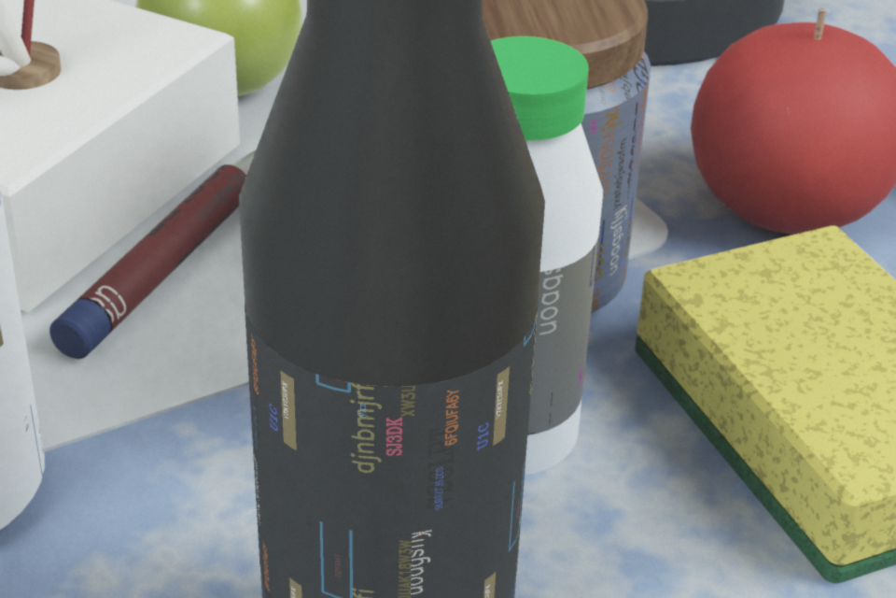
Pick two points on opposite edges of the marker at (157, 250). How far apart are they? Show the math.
Physical span ≈ 1.4 cm
Edge pixels: (144, 236), (175, 268)
Span in the image = √((175 − 144)² + (268 − 236)²) = 45 px
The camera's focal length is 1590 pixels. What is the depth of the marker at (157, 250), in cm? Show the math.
Distance from the camera = focal length × physical span / span in the image = 1590 × 1.4 / 45 = 49.5 cm
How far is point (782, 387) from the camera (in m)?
0.437
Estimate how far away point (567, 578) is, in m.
0.420
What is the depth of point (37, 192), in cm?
48.6
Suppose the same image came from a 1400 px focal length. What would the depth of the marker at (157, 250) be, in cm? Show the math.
Distance from the camera = focal length × physical span / span in the image = 1400 × 1.4 / 45 = 43.6 cm
